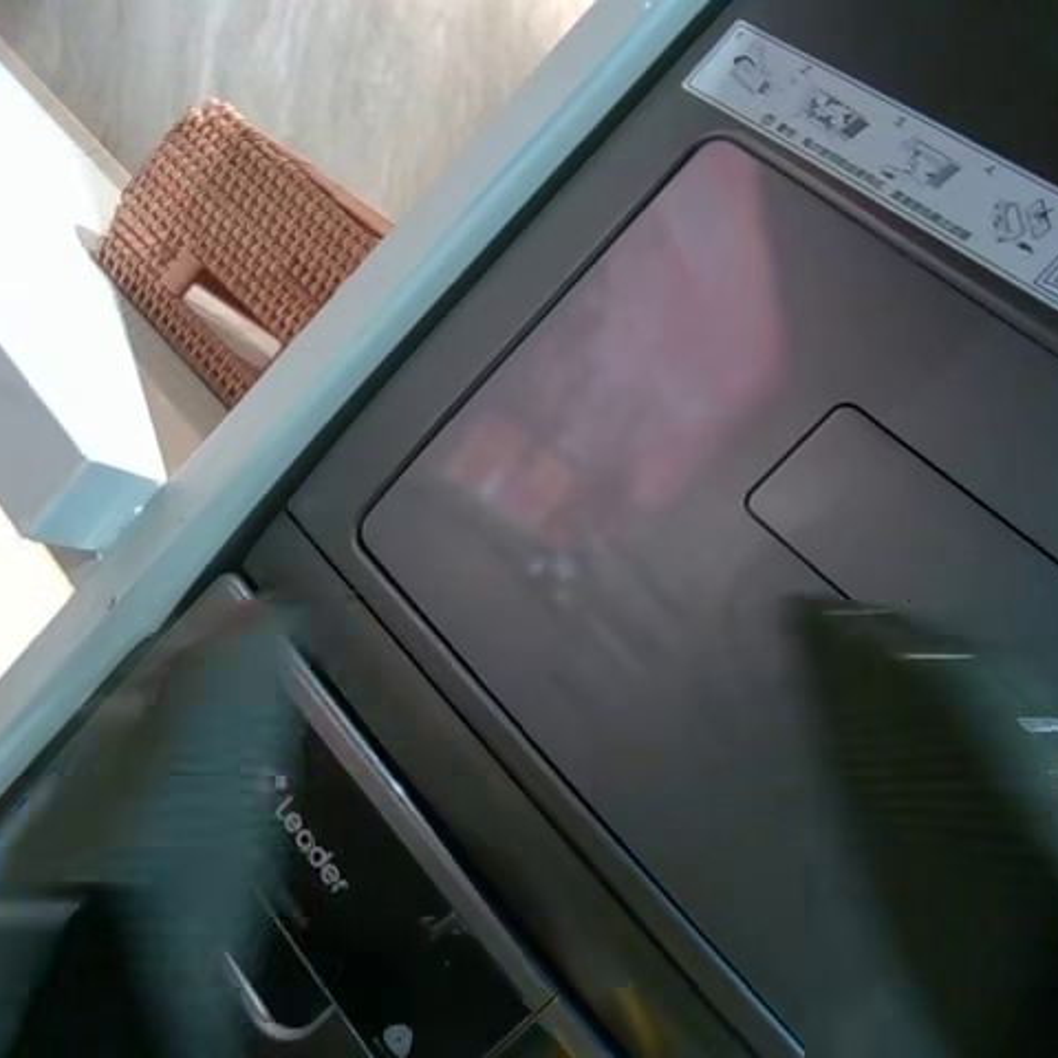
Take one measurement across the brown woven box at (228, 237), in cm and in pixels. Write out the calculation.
Physical size ≈ 11.5 cm
Endpoints: (153, 323), (298, 159)
Size in pixels = √((298 − 153)² + (323 − 159)²) = 219 px
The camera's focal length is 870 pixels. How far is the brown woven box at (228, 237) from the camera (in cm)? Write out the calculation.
Distance = focal length × physical size ÷ size in pixels = 870 × 11.5 ÷ 219 = 45.7 cm
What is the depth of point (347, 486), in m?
0.293
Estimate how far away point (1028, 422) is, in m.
0.220
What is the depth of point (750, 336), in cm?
25.1
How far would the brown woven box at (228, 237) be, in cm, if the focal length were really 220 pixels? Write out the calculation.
Distance = focal length × physical size ÷ size in pixels = 220 × 11.5 ÷ 219 = 11.6 cm
